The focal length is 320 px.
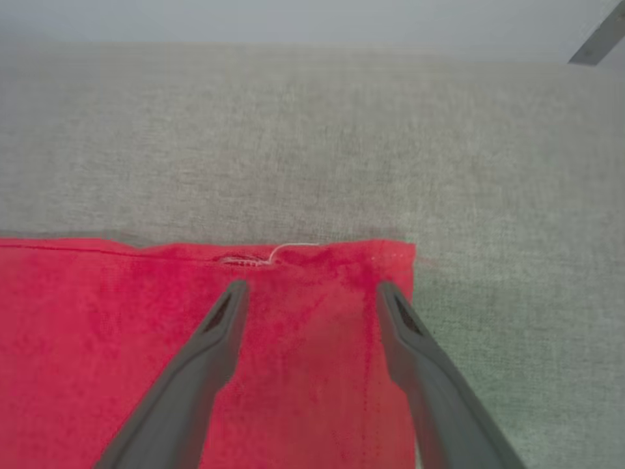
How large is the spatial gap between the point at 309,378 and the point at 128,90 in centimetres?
17.3

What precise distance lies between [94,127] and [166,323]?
0.11 metres

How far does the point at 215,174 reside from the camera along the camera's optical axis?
153 mm

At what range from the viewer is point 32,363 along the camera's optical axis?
123mm

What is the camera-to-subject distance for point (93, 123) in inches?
6.41

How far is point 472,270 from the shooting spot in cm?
14.0

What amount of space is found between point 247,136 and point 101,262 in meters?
0.09

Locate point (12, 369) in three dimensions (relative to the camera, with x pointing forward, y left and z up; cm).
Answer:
(12.3, 12.1, -5.5)

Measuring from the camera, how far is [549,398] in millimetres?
127

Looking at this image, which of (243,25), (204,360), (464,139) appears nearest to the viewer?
(204,360)

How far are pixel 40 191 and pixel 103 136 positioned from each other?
4.0 cm

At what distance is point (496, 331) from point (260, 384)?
0.10 metres

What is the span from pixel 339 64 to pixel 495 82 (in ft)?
0.28

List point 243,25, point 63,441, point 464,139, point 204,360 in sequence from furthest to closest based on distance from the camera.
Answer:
point 243,25
point 464,139
point 63,441
point 204,360

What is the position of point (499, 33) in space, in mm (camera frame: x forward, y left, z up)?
(312, -188, 202)

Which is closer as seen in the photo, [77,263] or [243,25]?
[77,263]

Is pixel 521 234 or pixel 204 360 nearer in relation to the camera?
pixel 204 360

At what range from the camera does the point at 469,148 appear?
0.518 ft

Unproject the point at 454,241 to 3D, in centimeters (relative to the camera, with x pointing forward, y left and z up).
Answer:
(14.4, -6.4, -0.3)

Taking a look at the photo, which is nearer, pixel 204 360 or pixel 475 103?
pixel 204 360

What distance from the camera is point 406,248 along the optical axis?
140mm

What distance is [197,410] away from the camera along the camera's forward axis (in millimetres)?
66

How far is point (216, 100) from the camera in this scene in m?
0.17
